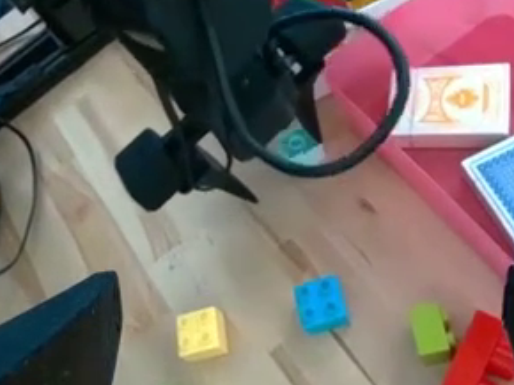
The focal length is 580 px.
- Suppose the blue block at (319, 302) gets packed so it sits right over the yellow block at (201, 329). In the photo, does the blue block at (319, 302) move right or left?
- Left.
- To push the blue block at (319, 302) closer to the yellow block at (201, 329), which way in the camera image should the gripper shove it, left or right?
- Left.
